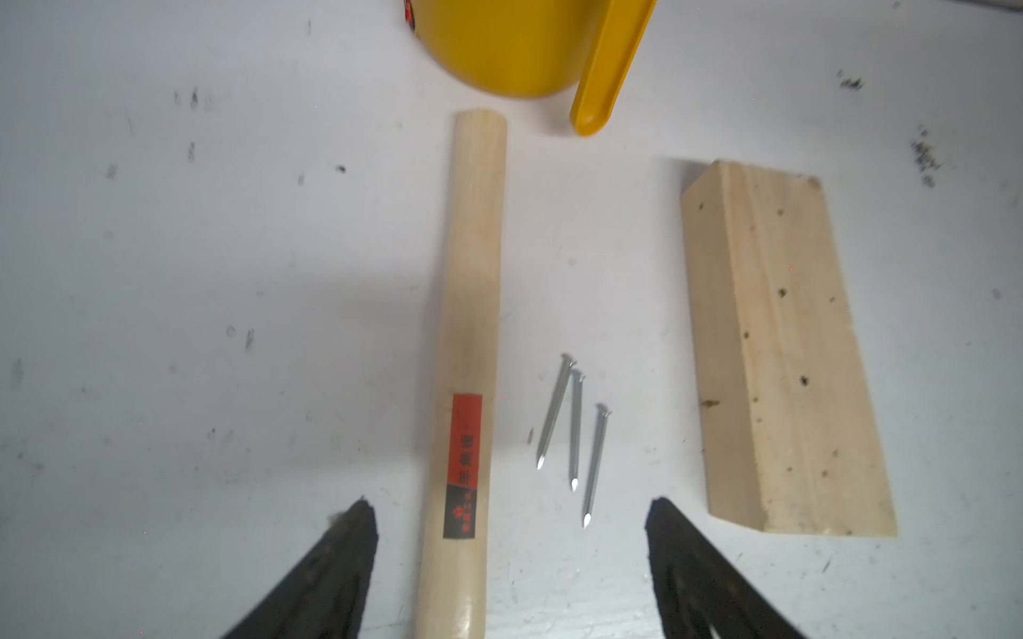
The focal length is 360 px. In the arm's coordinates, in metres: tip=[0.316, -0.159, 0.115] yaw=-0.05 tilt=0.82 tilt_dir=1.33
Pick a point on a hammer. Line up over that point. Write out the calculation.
Hammer: pixel (471, 309)
Going straight down, the gripper lands at: (475, 485)
Gap right in the image ≈ -0.004 m
Gap up in the image ≈ 0.083 m
Image right, in the arm's axes = (cos(yaw), sin(yaw)) = (cos(-0.05), sin(-0.05)) = (0.999, -0.050)
Image up, in the arm's axes = (-sin(yaw), cos(yaw)) = (0.050, 0.999)
Move = gap right × image right + gap up × image up = -0.004 × (0.999, -0.050) + 0.083 × (0.050, 0.999) = (0.000, 0.083) m
Target = tip + move = (0.316, -0.159) + (0.000, 0.083) = (0.316, -0.076) m
Length of the move = √(0.000² + 0.083²) = 0.083 m
Lined up before moving (within 0.02 m)? 0.083 ≥ 0.02, so no
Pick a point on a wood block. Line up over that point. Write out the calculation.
Wood block: pixel (774, 343)
Going straight down, the gripper lands at: (475, 485)
Gap right in the image ≈ 0.162 m
Gap up in the image ≈ 0.066 m
Image right, in the arm's axes = (cos(yaw), sin(yaw)) = (cos(-0.05), sin(-0.05)) = (0.999, -0.050)
Image up, in the arm's axes = (-sin(yaw), cos(yaw)) = (0.050, 0.999)
Move = gap right × image right + gap up × image up = 0.162 × (0.999, -0.050) + 0.066 × (0.050, 0.999) = (0.165, 0.058) m
Target = tip + move = (0.316, -0.159) + (0.165, 0.058) = (0.481, -0.101) m
Length of the move = √(0.165² + 0.058²) = 0.175 m
Lined up before moving (within 0.02 m)? 0.175 ≥ 0.02, so no
